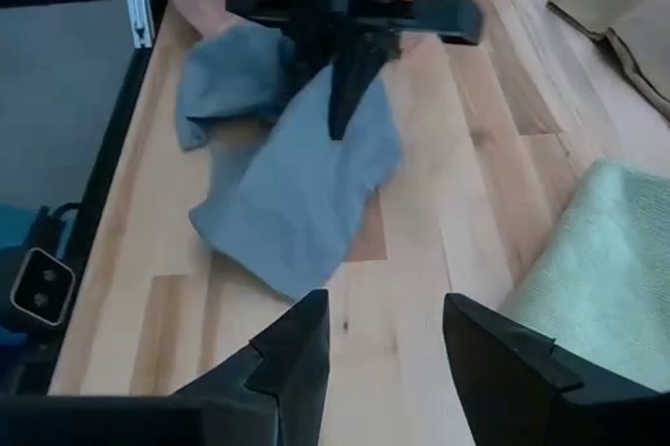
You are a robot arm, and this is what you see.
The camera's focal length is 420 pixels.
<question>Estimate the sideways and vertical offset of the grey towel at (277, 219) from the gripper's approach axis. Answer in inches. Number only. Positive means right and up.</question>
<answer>[-2.3, -1.4]</answer>
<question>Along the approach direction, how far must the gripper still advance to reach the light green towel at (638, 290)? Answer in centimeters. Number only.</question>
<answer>13.5</answer>
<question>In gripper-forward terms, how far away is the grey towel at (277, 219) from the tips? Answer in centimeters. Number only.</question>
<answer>17.9</answer>
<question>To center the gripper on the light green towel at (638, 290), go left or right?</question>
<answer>right</answer>
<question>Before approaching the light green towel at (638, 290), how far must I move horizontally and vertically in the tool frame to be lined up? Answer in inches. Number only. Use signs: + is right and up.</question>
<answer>[6.7, -2.6]</answer>
